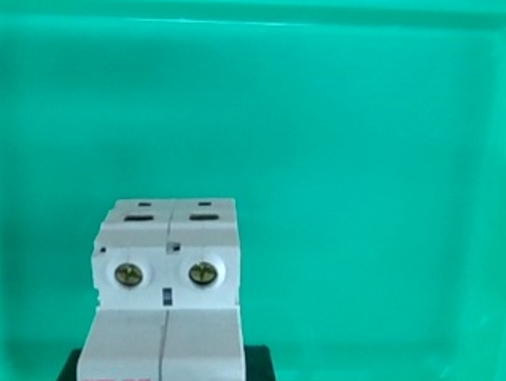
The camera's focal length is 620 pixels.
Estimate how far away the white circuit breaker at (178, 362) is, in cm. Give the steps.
Actual size ≈ 3.6 cm
Opposite edges: (80, 362), (244, 362)
Size in pixels = 244 − 80 = 164 px
Depth = focal length × actual size ÷ size in pixels = 620 × 3.6 ÷ 164 = 13.6 cm
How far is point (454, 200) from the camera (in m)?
0.358
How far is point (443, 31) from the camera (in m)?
0.330
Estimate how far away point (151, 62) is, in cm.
32.9
